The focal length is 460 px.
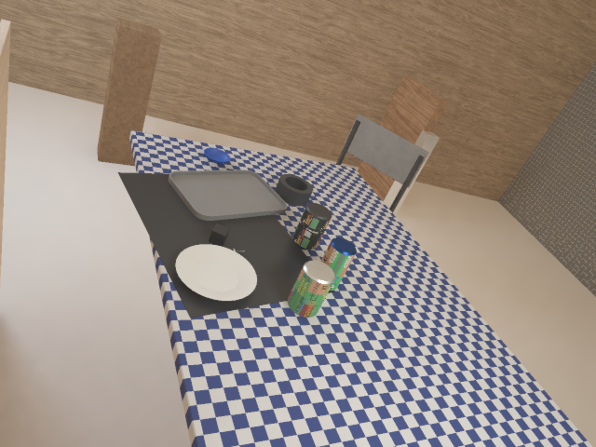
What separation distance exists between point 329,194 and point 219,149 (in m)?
0.40

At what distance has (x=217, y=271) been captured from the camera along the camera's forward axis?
102.3 centimetres

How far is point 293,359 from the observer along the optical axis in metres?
0.90

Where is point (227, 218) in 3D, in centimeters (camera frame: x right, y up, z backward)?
(-18.7, 1.4, -121.4)

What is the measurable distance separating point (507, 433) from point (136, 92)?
2384 millimetres

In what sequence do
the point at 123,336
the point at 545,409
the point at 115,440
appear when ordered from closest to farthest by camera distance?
the point at 545,409 → the point at 115,440 → the point at 123,336

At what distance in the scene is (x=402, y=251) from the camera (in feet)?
4.67

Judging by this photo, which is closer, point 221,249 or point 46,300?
point 221,249

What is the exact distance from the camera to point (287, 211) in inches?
53.80

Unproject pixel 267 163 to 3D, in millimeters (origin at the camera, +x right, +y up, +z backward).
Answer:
(-106, 210, -1593)

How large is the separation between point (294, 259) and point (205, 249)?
0.793 ft

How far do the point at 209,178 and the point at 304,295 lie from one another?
1.794ft

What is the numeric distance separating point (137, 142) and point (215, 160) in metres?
0.24

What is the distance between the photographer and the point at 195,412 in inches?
28.87

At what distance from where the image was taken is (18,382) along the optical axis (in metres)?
1.49

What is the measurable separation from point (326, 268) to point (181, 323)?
1.066 ft

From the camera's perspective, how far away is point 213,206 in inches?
48.68

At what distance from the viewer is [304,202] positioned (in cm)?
142.2

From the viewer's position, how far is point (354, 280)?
1199mm

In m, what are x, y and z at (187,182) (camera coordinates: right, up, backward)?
(-0.312, 0.117, -1.290)

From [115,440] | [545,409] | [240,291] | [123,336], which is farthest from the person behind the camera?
[123,336]

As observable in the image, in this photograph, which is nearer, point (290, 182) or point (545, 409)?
point (545, 409)
